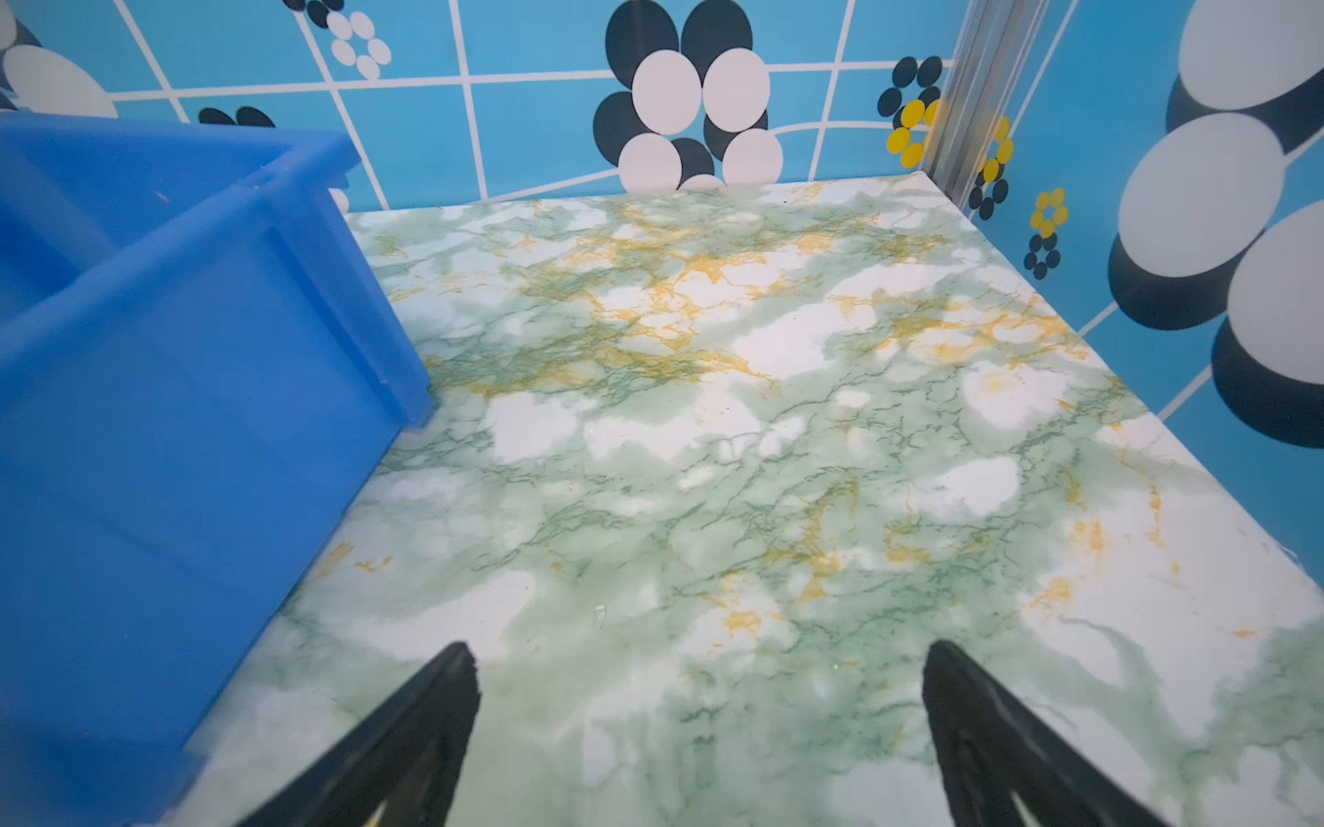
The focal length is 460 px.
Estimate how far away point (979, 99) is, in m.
0.395
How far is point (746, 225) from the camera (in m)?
0.346
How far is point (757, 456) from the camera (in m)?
0.215
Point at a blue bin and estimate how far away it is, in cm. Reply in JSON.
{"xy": [214, 377], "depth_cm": 13.7}
